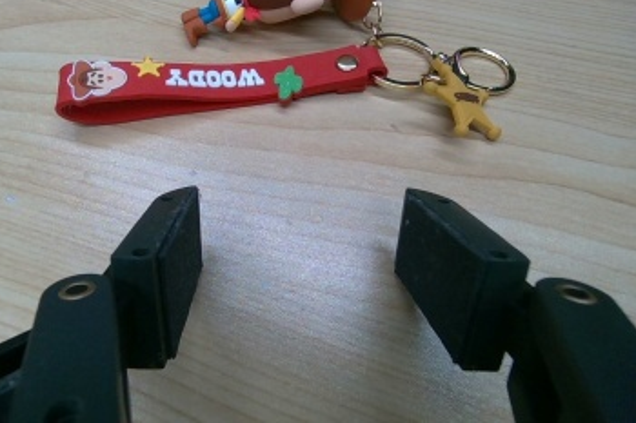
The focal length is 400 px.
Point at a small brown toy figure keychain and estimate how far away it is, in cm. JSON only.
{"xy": [258, 9], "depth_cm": 14.5}
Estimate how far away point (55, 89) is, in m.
0.140
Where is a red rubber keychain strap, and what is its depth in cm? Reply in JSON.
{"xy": [111, 91], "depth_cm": 12.3}
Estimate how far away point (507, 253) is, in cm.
6.7
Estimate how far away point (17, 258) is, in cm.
10.9
